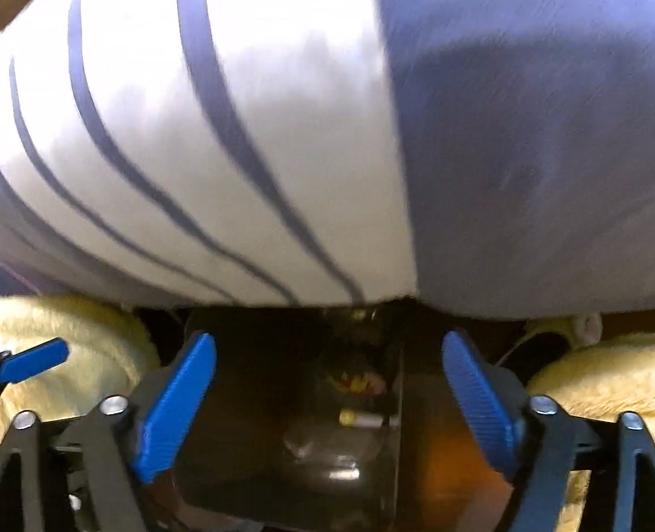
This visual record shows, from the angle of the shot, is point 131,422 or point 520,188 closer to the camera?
point 131,422

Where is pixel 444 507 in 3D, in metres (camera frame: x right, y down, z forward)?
(0.155, 0.325, 0.364)

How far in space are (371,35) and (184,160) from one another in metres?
0.073

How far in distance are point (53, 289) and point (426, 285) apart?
1.346 ft

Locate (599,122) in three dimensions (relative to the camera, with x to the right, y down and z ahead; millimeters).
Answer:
(73, -37, 66)

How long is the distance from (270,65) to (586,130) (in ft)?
0.282

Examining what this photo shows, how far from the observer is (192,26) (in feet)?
0.237

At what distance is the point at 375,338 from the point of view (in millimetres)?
466

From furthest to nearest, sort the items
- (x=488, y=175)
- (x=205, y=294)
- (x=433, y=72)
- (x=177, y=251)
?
(x=205, y=294), (x=177, y=251), (x=488, y=175), (x=433, y=72)

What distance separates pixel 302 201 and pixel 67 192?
11.5 cm

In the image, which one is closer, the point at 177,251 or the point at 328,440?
the point at 177,251

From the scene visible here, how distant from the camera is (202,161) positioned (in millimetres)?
106

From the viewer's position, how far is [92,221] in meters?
0.153

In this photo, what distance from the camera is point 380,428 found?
426mm

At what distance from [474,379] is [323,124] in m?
0.083

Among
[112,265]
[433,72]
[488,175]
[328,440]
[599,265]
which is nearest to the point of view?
[433,72]

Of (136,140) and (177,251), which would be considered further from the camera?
(177,251)

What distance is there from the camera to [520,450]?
0.206ft

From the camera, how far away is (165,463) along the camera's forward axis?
0.073 m

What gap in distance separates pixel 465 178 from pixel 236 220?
0.304ft

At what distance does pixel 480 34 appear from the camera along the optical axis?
0.198 ft

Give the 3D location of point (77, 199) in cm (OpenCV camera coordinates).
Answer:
(-12.1, -3.0, 13.5)

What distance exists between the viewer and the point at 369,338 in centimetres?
46.9
